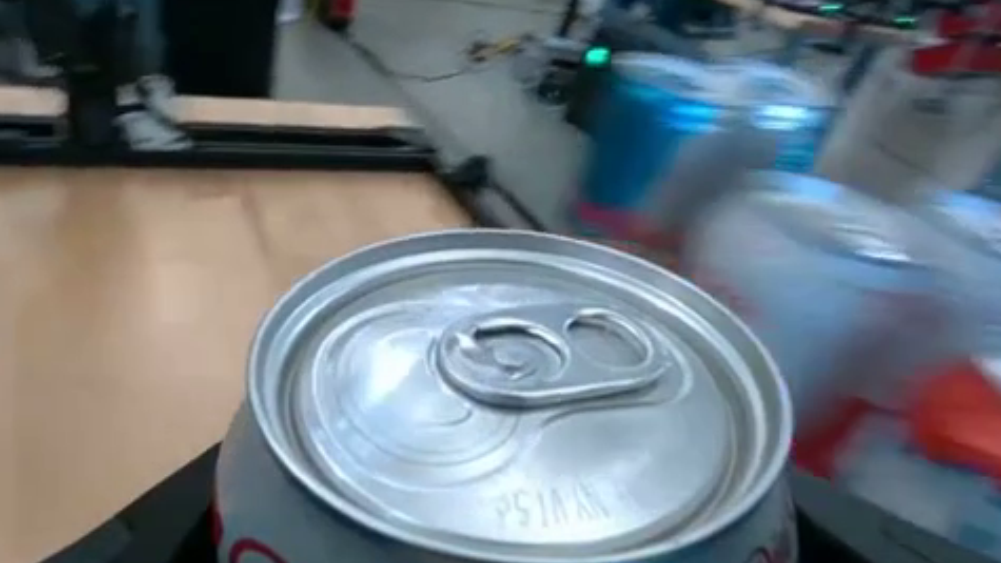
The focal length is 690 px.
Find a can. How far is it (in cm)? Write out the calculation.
Pixel: (508, 540)
Edge pixels: (217, 482), (778, 476)
Size in pixels = √((778 − 217)² + (482 − 476)²) = 561 px
Real size ≈ 5.9 cm
Distance from the camera = focal length × real size / size in pixels = 690 × 5.9 / 561 = 7.3 cm
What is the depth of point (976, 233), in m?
0.233
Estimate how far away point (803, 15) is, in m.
2.981
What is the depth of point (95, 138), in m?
0.663
